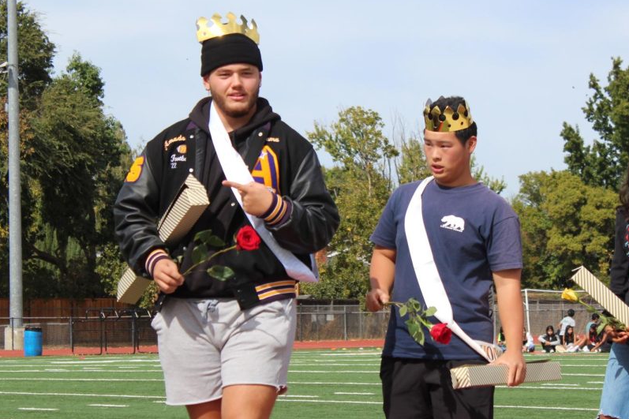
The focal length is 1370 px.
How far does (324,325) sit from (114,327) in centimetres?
1103

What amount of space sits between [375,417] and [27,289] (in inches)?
1665

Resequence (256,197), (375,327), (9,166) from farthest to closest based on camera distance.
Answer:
(375,327) → (9,166) → (256,197)

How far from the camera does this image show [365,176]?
221 feet

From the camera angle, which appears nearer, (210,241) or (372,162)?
(210,241)

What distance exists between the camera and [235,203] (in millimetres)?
5354

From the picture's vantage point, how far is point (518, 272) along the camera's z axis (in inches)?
225

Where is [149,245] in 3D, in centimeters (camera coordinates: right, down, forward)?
(-64, 14, 532)

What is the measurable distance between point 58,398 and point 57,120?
3253 centimetres

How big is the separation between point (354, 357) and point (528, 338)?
859cm

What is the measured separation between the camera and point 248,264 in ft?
17.4

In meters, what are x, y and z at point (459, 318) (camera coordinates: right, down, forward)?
(0.60, 0.45, 5.66)

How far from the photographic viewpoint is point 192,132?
5527 mm

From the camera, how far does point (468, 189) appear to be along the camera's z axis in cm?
588

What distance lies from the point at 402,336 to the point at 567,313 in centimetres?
4143

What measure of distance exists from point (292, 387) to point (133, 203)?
14.3m

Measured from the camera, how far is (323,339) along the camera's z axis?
54611mm

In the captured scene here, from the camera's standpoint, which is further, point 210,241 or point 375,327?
point 375,327

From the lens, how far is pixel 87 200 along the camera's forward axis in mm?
52165

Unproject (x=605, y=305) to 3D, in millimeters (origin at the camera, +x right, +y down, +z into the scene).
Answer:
(1338, 442, 6267)

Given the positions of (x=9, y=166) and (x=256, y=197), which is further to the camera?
(x=9, y=166)

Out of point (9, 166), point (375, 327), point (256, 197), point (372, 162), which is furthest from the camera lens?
point (372, 162)

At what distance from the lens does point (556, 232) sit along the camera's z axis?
76.0 meters
